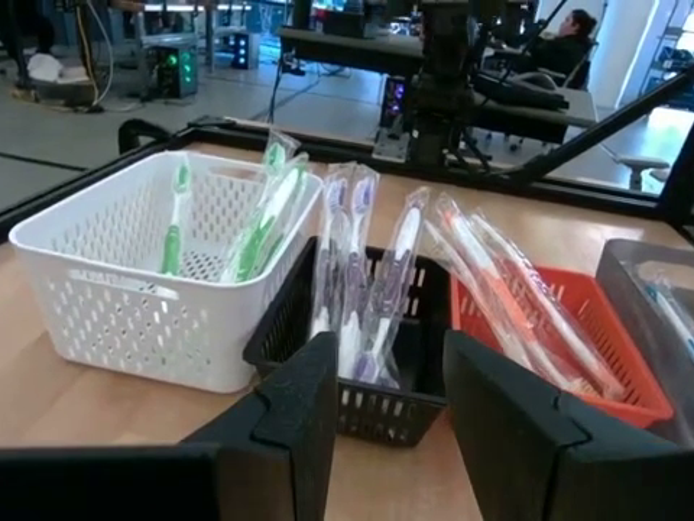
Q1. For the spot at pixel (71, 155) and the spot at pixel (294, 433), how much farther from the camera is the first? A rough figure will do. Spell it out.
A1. One hundred fifteen inches.

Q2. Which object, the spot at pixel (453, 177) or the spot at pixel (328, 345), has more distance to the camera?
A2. The spot at pixel (453, 177).

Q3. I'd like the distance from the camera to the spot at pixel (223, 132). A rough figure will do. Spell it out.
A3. Twenty-nine inches.

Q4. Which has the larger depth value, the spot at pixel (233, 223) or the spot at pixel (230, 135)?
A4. The spot at pixel (230, 135).

